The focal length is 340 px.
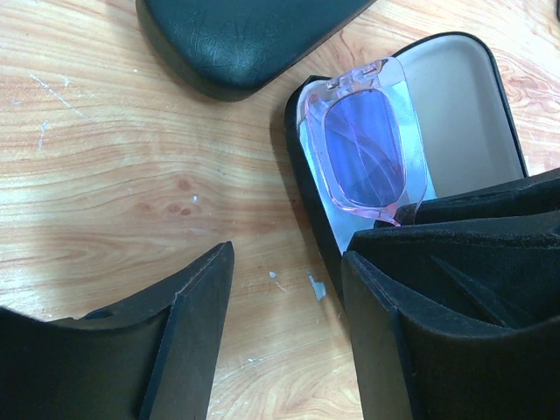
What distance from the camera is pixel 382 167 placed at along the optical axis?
0.156 metres

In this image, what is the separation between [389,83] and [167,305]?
0.141 metres

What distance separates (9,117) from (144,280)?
7.3 cm

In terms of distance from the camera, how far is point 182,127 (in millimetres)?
146

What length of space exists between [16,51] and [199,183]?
0.254ft

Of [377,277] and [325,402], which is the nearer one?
[377,277]

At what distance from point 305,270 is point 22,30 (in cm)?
15.0

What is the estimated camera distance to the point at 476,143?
0.167 meters

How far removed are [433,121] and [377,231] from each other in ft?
0.252

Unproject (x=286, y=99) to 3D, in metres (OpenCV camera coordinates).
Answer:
(0.001, -0.058, 0.175)

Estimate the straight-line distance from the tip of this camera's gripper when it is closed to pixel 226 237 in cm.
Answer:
2.7

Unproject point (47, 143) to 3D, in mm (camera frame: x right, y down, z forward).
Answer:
(-85, -25, 121)

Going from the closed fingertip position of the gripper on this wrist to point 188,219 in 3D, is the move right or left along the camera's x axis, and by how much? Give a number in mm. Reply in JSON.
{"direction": "left", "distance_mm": 40}

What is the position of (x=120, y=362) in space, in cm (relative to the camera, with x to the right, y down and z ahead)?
(-2.7, 2.4, 5.5)

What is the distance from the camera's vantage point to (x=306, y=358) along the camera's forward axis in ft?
0.562

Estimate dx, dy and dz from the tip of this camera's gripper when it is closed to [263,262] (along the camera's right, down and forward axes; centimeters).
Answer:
(-0.9, 0.5, 1.3)

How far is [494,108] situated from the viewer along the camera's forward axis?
0.157 meters

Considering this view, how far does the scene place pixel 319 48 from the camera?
188mm

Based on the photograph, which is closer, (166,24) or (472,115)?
(166,24)

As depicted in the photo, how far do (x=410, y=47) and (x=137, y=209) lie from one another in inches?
5.83

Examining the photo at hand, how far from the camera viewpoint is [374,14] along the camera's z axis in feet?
0.700

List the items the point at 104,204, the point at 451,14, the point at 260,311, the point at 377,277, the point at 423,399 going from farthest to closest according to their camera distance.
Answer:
1. the point at 451,14
2. the point at 260,311
3. the point at 104,204
4. the point at 377,277
5. the point at 423,399

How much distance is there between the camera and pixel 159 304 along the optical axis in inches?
3.26

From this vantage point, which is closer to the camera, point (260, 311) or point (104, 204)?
point (104, 204)

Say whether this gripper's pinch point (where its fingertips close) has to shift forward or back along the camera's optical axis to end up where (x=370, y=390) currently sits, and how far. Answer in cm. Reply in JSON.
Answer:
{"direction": "back", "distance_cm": 5.6}

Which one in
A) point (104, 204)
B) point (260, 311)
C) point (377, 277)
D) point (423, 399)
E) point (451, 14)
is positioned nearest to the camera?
point (423, 399)

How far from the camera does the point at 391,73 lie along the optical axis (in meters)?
0.163
